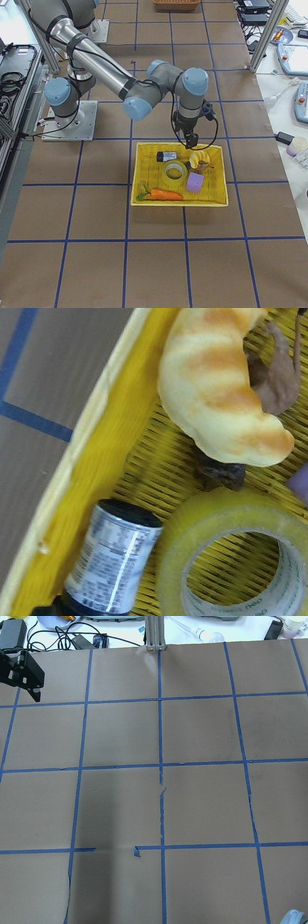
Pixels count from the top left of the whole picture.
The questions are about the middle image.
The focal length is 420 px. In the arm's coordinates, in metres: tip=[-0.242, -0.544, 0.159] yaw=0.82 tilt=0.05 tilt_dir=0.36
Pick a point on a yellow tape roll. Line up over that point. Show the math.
Yellow tape roll: pixel (178, 554)
Where the gripper would land: (162, 521)
Offset right in the picture ≈ 0.009 m
Offset up in the picture ≈ -0.017 m
Picture right, in the arm's axes = (cos(yaw), sin(yaw)) = (cos(0.82), sin(0.82)) = (0.682, 0.731)
Picture up, in the arm's axes = (-sin(yaw), cos(yaw)) = (-0.731, 0.682)
Move = offset right × picture right + offset up × picture up = 0.009 × (0.682, 0.731) + (-0.017) × (-0.731, 0.682) = (0.019, -0.005) m
Goal = tip + move = (-0.242, -0.544) + (0.019, -0.005) = (-0.223, -0.549) m
Length of the move = √(0.019² + (-0.005)²) = 0.01965 m
Lined up to begin with (within 0.02 m)? 0.01965 < 0.02, so yes
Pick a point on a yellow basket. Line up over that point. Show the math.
Yellow basket: pixel (104, 414)
Where the gripper would land: (162, 521)
Offset right in the picture ≈ -0.034 m
Offset up in the picture ≈ 0.073 m
Picture right, in the arm's axes = (cos(yaw), sin(yaw)) = (cos(0.82), sin(0.82)) = (0.682, 0.731)
Picture up, in the arm's axes = (-sin(yaw), cos(yaw)) = (-0.731, 0.682)
Move = offset right × picture right + offset up × picture up = -0.034 × (0.682, 0.731) + 0.073 × (-0.731, 0.682) = (-0.077, 0.025) m
Goal = tip + move = (-0.242, -0.544) + (-0.077, 0.025) = (-0.319, -0.519) m
Length of the move = √((-0.077)² + 0.025²) = 0.081 m
Lined up to begin with (within 0.02 m)? 0.081 ≥ 0.02, so no
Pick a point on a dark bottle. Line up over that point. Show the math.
Dark bottle: pixel (110, 568)
Where the gripper would land: (162, 521)
Offset right in the picture ≈ -0.034 m
Offset up in the picture ≈ -0.024 m
Picture right, in the arm's axes = (cos(yaw), sin(yaw)) = (cos(0.82), sin(0.82)) = (0.682, 0.731)
Picture up, in the arm's axes = (-sin(yaw), cos(yaw)) = (-0.731, 0.682)
Move = offset right × picture right + offset up × picture up = -0.034 × (0.682, 0.731) + (-0.024) × (-0.731, 0.682) = (-0.006, -0.041) m
Goal = tip + move = (-0.242, -0.544) + (-0.006, -0.041) = (-0.248, -0.585) m
Length of the move = √((-0.006)² + (-0.041)²) = 0.041 m
Lined up to begin with (within 0.02 m)? 0.041 ≥ 0.02, so no
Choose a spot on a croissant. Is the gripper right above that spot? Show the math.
Croissant: pixel (219, 377)
Where the gripper would land: (162, 521)
Offset right in the picture ≈ 0.029 m
Offset up in the picture ≈ 0.092 m
Picture right, in the arm's axes = (cos(yaw), sin(yaw)) = (cos(0.82), sin(0.82)) = (0.682, 0.731)
Picture up, in the arm's axes = (-sin(yaw), cos(yaw)) = (-0.731, 0.682)
Move = offset right × picture right + offset up × picture up = 0.029 × (0.682, 0.731) + 0.092 × (-0.731, 0.682) = (-0.047, 0.084) m
Goal = tip + move = (-0.242, -0.544) + (-0.047, 0.084) = (-0.289, -0.460) m
Length of the move = √((-0.047)² + 0.084²) = 0.096 m
Lined up (within 0.02 m)? 0.096 ≥ 0.02, so no
